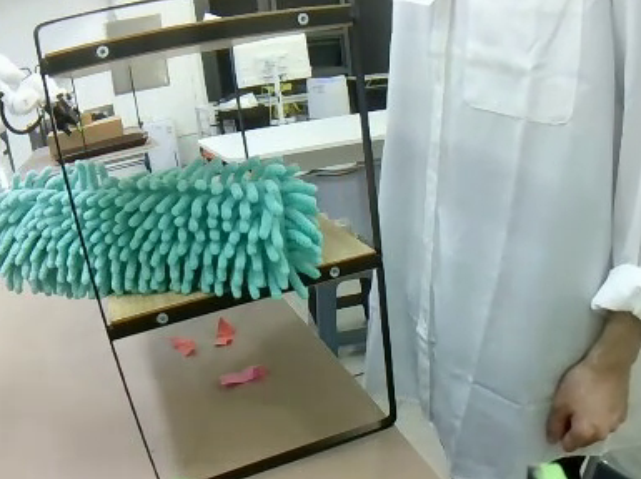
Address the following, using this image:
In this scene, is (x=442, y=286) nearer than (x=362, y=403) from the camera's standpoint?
No

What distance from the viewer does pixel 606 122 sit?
48.1 cm

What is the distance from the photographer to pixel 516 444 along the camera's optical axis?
573 millimetres

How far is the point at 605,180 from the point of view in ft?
1.592

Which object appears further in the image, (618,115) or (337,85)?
(337,85)

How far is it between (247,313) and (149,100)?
5468mm

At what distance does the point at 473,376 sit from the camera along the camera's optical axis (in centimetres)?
60.0

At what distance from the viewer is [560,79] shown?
0.487 meters

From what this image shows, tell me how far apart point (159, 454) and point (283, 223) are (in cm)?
24.5

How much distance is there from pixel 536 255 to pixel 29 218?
435 millimetres

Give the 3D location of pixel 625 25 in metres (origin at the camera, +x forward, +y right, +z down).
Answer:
(0.437, 0.250, -0.186)

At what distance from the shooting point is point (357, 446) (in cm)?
48.1

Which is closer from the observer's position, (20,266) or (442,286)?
(20,266)

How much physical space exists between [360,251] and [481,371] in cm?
23.0

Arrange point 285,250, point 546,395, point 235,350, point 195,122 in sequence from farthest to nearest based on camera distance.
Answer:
1. point 195,122
2. point 235,350
3. point 546,395
4. point 285,250

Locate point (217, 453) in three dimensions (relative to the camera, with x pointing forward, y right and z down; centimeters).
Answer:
(49.2, -9.1, 18.4)

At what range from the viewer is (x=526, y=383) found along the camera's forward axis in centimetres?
54.8

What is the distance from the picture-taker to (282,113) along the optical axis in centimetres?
560.6

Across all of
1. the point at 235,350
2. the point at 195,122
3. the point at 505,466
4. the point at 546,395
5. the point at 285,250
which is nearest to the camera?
the point at 285,250

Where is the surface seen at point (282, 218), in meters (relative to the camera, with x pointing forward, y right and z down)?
(0.425, -0.027, -0.015)

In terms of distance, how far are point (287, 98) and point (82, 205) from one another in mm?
5718

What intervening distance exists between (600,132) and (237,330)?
0.469 m

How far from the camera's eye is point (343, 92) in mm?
5969
